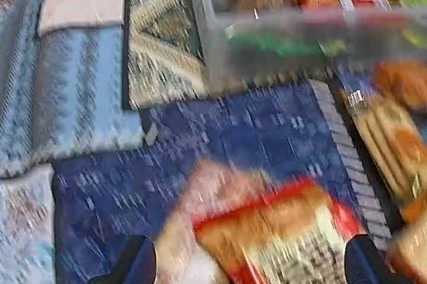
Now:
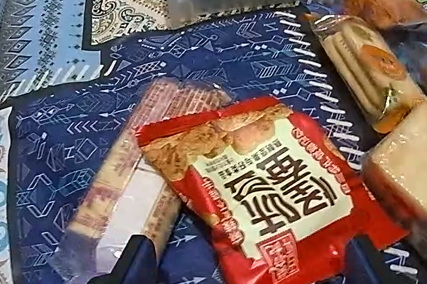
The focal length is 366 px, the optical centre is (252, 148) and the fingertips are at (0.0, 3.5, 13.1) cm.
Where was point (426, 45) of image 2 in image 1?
out of view
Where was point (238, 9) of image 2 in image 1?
[274, 78]
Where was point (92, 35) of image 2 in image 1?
[130, 96]
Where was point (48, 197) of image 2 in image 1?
[97, 263]
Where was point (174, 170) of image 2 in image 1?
[229, 258]
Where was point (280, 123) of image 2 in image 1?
[320, 212]
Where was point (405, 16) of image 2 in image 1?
out of view
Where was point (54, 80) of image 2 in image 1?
[96, 144]
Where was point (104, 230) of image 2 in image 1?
out of view
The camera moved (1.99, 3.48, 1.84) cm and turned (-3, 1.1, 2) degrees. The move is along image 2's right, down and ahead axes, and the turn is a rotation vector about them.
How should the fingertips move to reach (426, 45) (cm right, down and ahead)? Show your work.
Match in image 1: out of view, so can't triangulate
Estimated depth: about 25.4 cm
Right of the camera: about 13.5 cm
Down from the camera: about -8.0 cm
Offset = (right, down, depth) - fingertips = (13.5, -8.0, 25.4) - (0.0, 3.5, 13.1) = (13.5, -11.5, 12.3) cm
Between the fingers? no
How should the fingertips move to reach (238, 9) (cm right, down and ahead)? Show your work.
Match in image 1: (274, 78)
Lens distortion: too large to triangulate
Estimated depth: about 26.3 cm
Right of the camera: about -1.1 cm
Down from the camera: about -10.5 cm
Offset = (right, down, depth) - fingertips = (-1.1, -10.5, 26.3) - (0.0, 3.5, 13.1) = (-1.1, -14.0, 13.2) cm
Between the fingers? no
